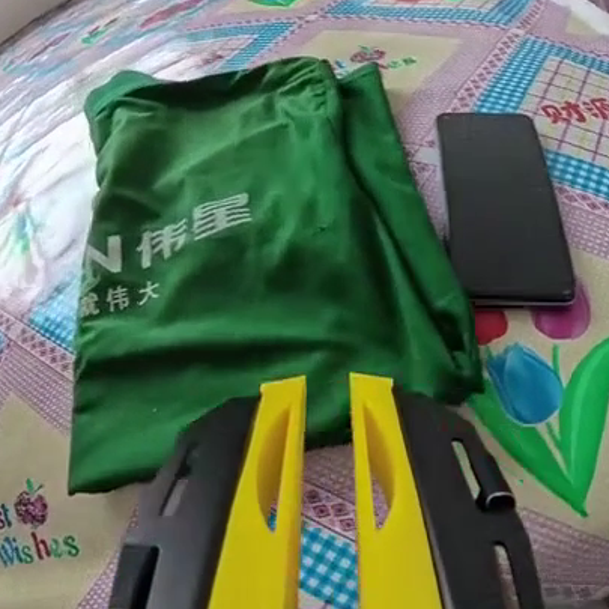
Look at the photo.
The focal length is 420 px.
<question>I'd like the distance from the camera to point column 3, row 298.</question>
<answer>398 mm</answer>
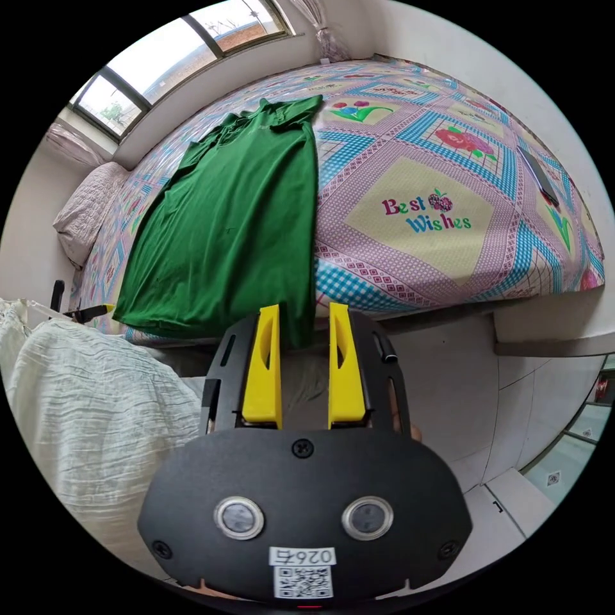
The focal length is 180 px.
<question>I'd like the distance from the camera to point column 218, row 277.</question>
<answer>281 mm</answer>
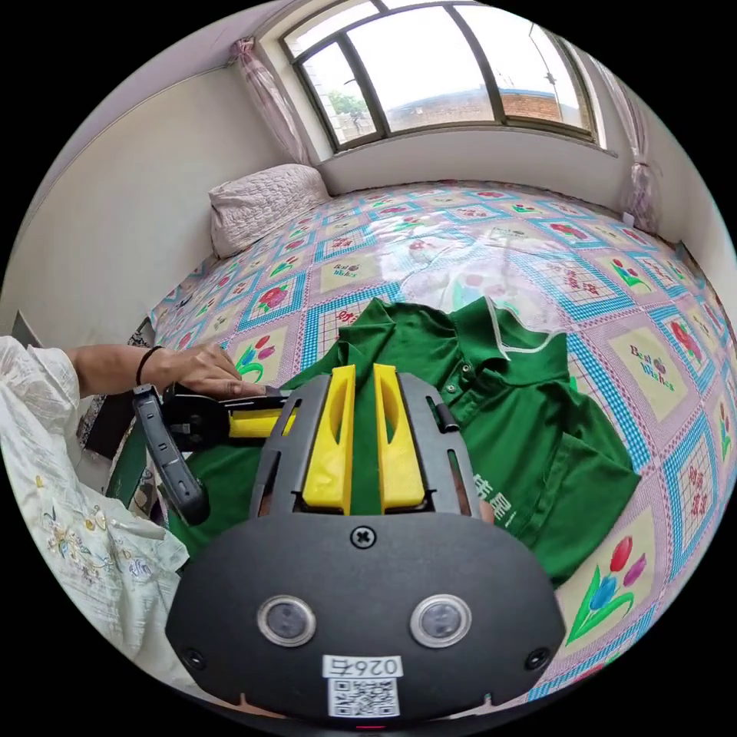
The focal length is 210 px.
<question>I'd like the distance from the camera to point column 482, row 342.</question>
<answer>351 mm</answer>
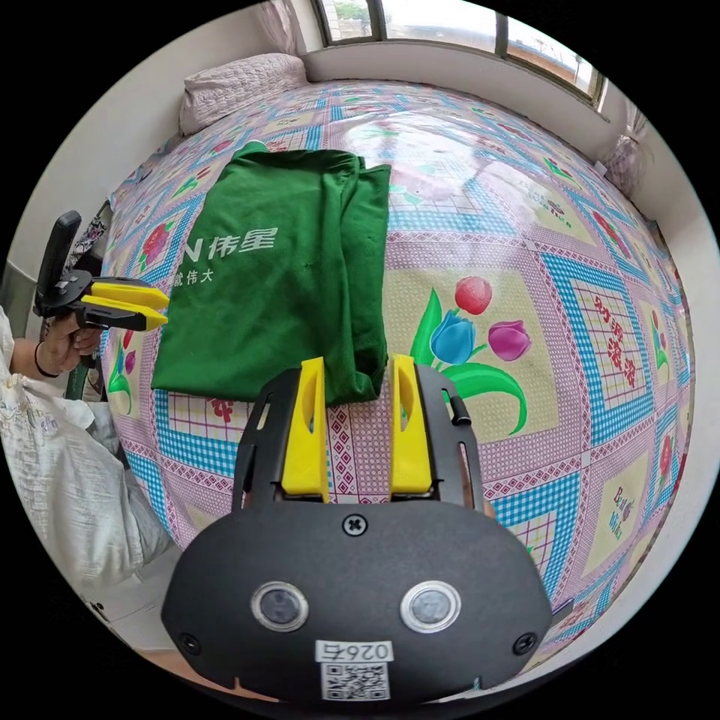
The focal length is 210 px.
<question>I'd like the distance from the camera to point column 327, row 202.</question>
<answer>219 mm</answer>
